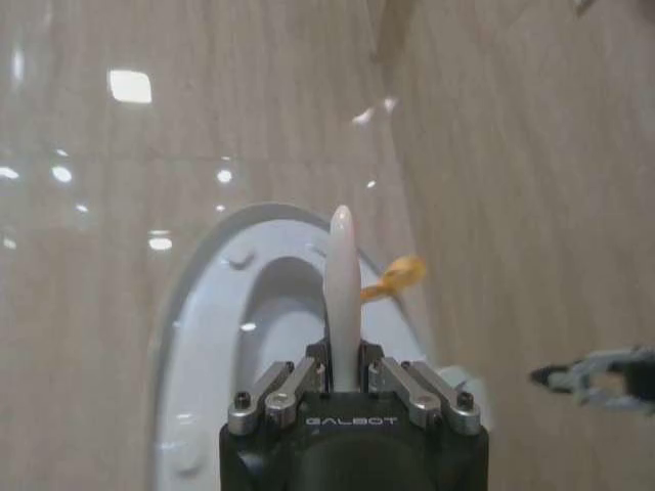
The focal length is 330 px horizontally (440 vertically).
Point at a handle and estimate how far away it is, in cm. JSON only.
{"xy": [342, 297], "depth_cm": 17.9}
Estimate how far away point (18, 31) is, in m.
0.81
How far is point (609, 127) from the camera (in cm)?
51.1
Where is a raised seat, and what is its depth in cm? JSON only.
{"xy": [205, 339], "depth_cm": 41.5}
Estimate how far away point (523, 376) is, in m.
0.66
